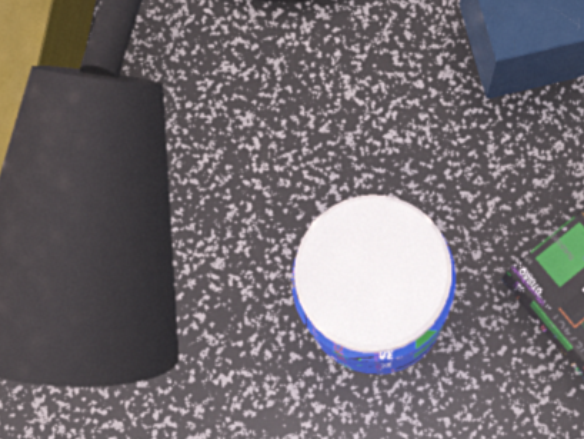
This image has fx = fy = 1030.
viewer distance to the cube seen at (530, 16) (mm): 498
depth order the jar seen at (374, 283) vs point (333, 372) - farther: point (333, 372)
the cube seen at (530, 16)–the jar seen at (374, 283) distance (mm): 168
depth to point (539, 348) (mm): 519
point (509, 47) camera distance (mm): 495
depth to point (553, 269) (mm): 497
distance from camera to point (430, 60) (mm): 558
